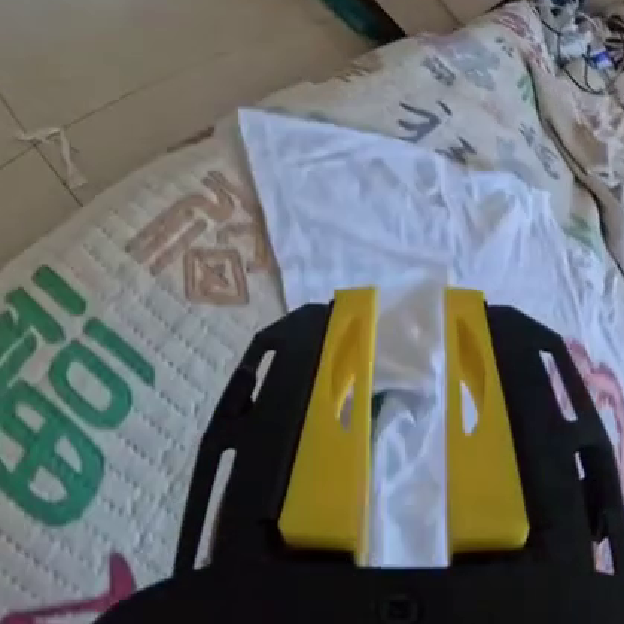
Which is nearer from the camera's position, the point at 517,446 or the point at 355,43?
the point at 517,446

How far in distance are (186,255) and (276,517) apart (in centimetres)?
17.8

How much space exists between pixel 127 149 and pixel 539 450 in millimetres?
792

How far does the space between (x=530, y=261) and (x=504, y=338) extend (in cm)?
35.8

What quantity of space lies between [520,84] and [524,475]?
28.55 inches

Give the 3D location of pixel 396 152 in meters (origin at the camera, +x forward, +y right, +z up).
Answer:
(0.338, 0.070, 0.137)

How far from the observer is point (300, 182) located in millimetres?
279

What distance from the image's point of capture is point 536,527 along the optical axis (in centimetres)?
5.7

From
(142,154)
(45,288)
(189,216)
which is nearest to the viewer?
(45,288)

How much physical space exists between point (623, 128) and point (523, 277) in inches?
34.86

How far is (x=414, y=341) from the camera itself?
27.7cm

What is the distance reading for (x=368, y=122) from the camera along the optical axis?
0.340 m

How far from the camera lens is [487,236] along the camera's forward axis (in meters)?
0.360

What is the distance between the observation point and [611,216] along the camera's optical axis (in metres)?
0.554

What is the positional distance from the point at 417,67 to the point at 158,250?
379 mm

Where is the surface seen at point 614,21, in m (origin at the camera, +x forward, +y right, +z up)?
(0.815, 0.847, 0.865)

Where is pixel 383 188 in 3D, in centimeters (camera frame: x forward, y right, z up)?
(31.4, 5.4, 9.7)

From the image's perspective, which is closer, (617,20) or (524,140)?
(524,140)

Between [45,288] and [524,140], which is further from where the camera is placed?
[524,140]

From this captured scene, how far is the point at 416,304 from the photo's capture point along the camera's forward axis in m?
0.290

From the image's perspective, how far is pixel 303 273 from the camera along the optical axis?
9.98 inches

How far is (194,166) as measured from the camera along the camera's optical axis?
0.251 m

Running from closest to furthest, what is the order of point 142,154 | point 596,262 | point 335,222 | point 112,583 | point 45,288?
point 112,583 → point 45,288 → point 335,222 → point 596,262 → point 142,154
